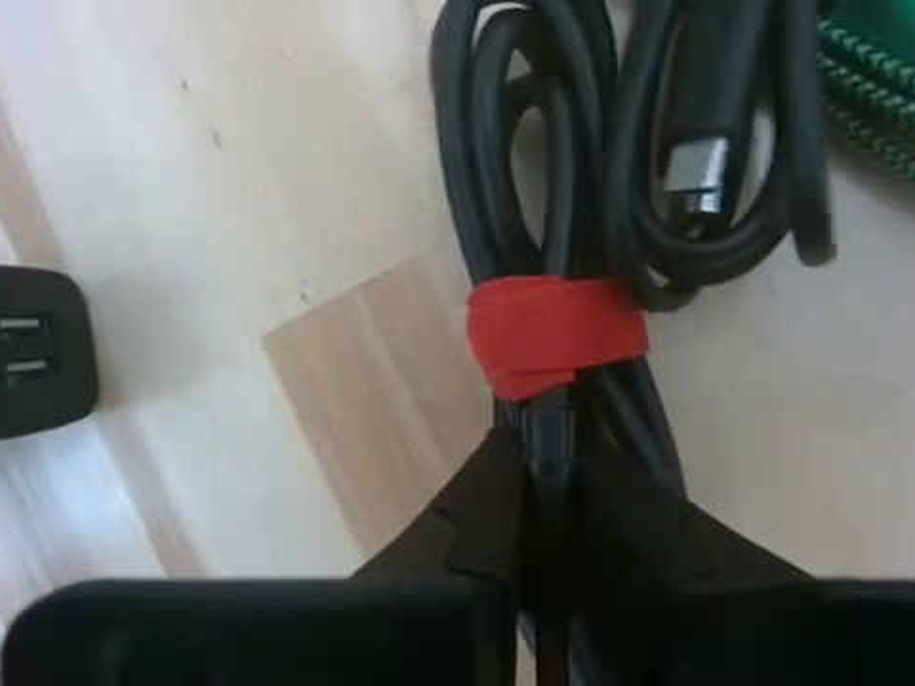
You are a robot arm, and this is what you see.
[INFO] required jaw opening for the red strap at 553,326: 1.4 centimetres.
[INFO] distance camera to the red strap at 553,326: 8.1 centimetres.
